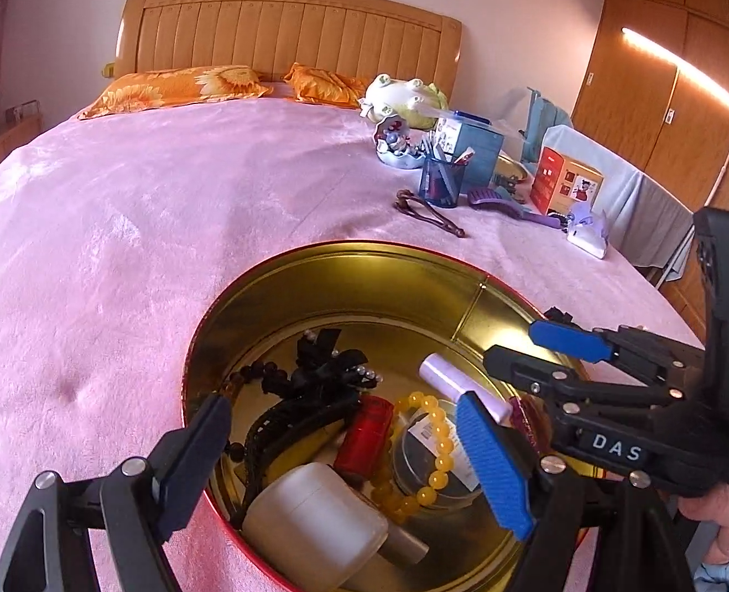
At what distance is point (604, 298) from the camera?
50.5 cm

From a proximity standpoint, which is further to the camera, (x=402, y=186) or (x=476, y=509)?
(x=402, y=186)

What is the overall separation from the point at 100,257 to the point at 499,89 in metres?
2.19

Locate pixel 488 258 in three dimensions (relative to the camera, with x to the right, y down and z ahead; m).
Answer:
(0.188, -0.057, 0.487)

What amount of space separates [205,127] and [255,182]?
0.43 m

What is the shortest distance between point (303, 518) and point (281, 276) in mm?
166

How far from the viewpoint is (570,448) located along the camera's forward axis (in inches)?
4.02

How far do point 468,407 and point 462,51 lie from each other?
2066 millimetres

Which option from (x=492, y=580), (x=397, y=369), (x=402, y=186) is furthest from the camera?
(x=402, y=186)

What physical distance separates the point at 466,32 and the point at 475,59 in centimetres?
18.2

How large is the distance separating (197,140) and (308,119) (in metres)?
0.39

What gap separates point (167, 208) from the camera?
40.5 centimetres

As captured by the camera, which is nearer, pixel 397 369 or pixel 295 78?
pixel 397 369

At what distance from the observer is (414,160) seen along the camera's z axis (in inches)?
29.93

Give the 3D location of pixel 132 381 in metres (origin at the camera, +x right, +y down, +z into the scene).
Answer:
(-0.176, 0.064, 0.208)

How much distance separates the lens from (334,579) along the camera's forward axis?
10.9cm

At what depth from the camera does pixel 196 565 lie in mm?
128

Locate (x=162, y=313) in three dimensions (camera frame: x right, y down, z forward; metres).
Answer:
(-0.182, 0.014, 0.267)

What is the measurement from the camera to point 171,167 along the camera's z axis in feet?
1.70

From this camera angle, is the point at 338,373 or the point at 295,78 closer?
the point at 338,373

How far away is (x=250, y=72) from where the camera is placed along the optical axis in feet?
3.62

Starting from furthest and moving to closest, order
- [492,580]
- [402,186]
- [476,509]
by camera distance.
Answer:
[402,186] > [476,509] > [492,580]

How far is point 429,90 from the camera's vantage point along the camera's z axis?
1.08 meters
